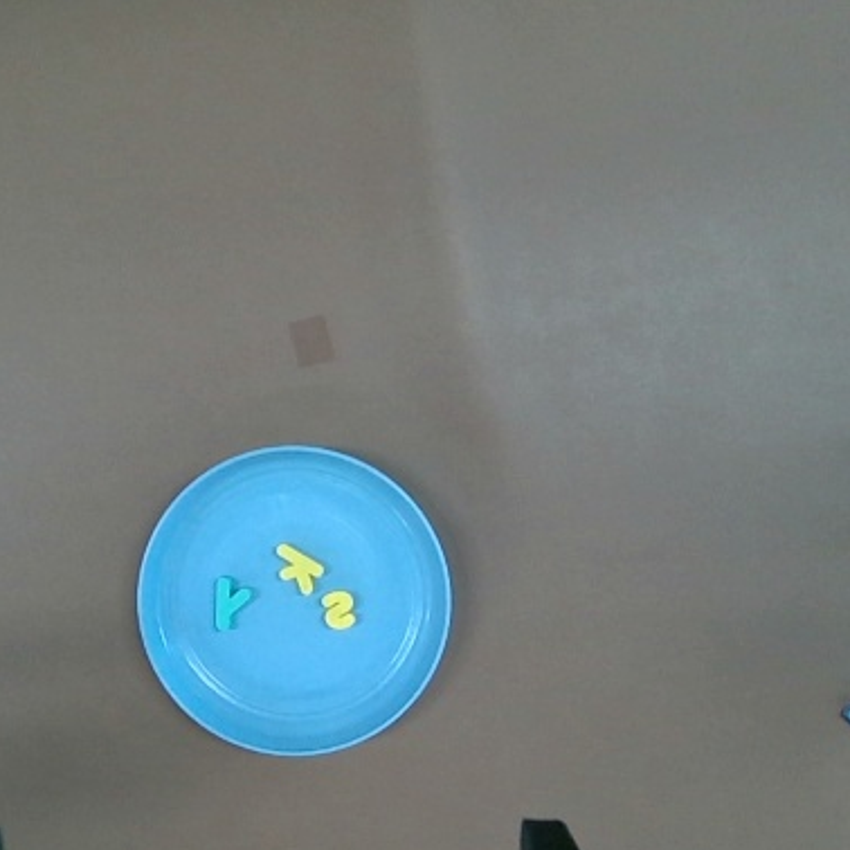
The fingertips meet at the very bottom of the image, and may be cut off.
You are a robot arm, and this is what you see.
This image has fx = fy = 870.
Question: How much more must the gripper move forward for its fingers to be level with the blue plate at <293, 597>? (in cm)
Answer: 40

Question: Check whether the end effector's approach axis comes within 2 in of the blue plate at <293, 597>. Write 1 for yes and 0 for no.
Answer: 1

